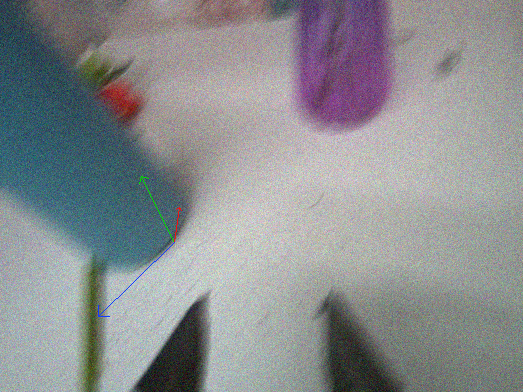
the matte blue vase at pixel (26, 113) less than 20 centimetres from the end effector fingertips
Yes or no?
Yes.

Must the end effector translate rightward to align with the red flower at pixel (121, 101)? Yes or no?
No.

